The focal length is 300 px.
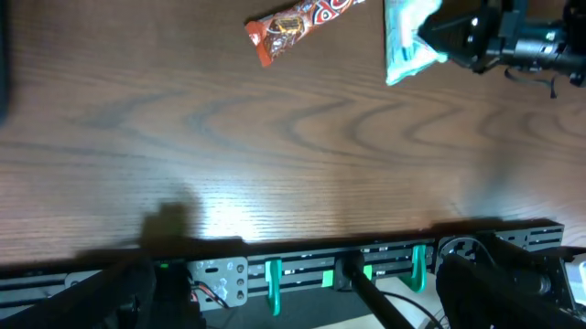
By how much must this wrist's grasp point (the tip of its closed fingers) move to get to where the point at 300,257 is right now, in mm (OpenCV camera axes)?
(9, 94, 315)

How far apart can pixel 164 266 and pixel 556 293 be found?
0.475m

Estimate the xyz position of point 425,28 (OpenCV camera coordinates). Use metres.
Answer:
(0.169, -0.177, 0.383)

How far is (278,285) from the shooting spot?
1.289ft

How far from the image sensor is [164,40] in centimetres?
33.3

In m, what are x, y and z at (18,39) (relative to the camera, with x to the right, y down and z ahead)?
(-0.278, -0.127, 0.297)

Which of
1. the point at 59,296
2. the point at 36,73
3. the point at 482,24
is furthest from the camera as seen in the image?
the point at 482,24

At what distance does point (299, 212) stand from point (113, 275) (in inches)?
13.65

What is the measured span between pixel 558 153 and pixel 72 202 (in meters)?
0.771

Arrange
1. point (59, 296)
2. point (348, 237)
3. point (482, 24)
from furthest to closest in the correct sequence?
point (348, 237)
point (482, 24)
point (59, 296)

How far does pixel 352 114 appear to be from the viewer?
413mm

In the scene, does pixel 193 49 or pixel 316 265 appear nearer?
pixel 193 49

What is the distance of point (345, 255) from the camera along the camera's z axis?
42.9cm

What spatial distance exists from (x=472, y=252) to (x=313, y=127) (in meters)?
0.340

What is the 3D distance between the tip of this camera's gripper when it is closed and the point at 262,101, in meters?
0.305

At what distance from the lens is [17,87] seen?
30.3 centimetres

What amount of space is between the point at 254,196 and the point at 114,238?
174 millimetres

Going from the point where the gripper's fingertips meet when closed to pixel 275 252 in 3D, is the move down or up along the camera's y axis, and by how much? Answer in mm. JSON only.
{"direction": "down", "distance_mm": 85}

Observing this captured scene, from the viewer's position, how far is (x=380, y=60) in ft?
1.348

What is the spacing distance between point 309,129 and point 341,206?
0.408 ft

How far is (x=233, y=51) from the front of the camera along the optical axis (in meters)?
0.356

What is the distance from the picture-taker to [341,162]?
42.2 centimetres

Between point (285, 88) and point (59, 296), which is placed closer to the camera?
point (59, 296)

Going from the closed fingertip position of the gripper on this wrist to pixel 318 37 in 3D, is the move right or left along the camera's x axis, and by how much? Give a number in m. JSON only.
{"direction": "right", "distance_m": 0.030}

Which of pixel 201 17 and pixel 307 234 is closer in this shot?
pixel 201 17

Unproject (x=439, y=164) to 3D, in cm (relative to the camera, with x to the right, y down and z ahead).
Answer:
(23.0, 0.0, 47.1)

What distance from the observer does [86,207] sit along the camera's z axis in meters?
0.341
